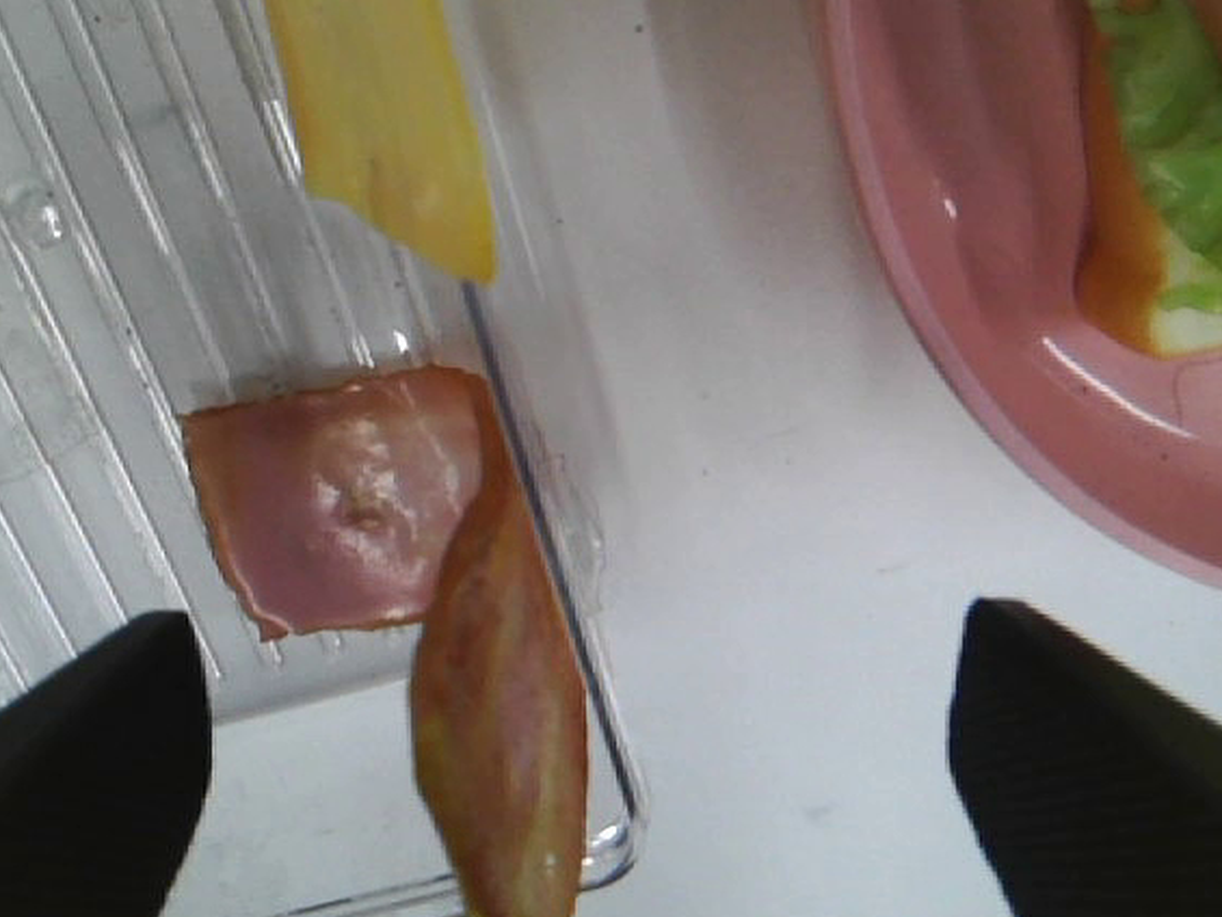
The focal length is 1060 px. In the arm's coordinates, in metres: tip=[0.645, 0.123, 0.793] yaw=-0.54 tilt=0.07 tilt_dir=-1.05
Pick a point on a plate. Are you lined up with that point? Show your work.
Plate: pixel (950, 24)
Spot straight below the gripper: (551, 446)
Offset right in the picture ≈ 0.055 m
Offset up in the picture ≈ 0.068 m
Picture right, in the arm's axes = (cos(yaw), sin(yaw)) = (cos(-0.54), sin(-0.54)) = (0.858, -0.514)
Picture up, in the arm's axes = (-sin(yaw), cos(yaw)) = (0.514, 0.858)
Move = offset right × picture right + offset up × picture up = 0.055 × (0.858, -0.514) + 0.068 × (0.514, 0.858) = (0.082, 0.030) m
Goal = tip + move = (0.645, 0.123) + (0.082, 0.030) = (0.727, 0.153) m
Length of the move = √(0.082² + 0.030²) = 0.087 m
Lined up (within 0.02 m)? 0.087 ≥ 0.02, so no
